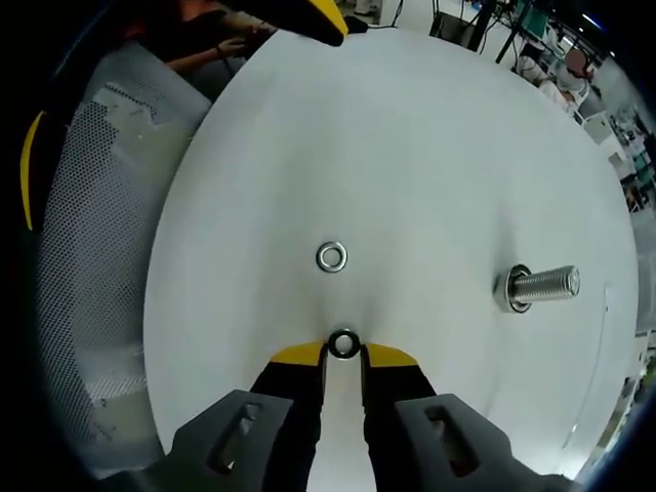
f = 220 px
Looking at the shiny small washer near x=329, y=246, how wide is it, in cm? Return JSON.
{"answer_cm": 1.9}
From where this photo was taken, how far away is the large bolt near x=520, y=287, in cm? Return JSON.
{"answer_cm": 10.3}
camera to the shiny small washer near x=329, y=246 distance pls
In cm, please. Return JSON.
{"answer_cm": 13.4}
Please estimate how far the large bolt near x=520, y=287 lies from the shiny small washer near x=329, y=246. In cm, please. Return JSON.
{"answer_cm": 13.2}
